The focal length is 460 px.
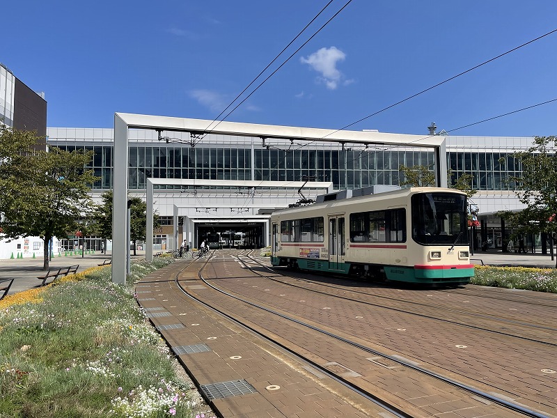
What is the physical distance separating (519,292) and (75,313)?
12.7 meters

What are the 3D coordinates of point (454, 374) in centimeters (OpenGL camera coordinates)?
(215, -202, -568)

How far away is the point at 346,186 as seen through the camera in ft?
229

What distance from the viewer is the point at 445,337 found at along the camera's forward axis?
7828mm

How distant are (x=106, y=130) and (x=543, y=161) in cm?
6153

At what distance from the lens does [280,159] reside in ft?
230

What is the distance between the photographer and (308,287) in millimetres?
16672

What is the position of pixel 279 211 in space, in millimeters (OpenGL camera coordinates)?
(58, -134, -25609)

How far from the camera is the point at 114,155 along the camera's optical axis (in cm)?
1753

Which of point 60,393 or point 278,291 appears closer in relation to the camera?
point 60,393

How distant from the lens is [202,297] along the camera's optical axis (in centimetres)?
1410

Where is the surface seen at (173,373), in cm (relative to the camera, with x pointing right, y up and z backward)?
(-125, -195, -553)

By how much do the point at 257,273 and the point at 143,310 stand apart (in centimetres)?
1333

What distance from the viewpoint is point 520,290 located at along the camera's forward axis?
14.9 meters

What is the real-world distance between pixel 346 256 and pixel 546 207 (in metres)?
9.74

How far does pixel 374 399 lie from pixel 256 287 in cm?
1253

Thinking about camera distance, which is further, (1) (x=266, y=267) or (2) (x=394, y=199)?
(1) (x=266, y=267)

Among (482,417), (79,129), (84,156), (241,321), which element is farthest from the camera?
(79,129)

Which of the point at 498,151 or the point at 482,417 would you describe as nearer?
the point at 482,417

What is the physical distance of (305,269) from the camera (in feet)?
76.8

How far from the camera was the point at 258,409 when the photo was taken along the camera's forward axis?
14.8 ft

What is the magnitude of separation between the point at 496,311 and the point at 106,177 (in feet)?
219

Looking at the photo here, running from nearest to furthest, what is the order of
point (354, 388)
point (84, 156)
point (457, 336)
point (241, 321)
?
point (354, 388) < point (457, 336) < point (241, 321) < point (84, 156)
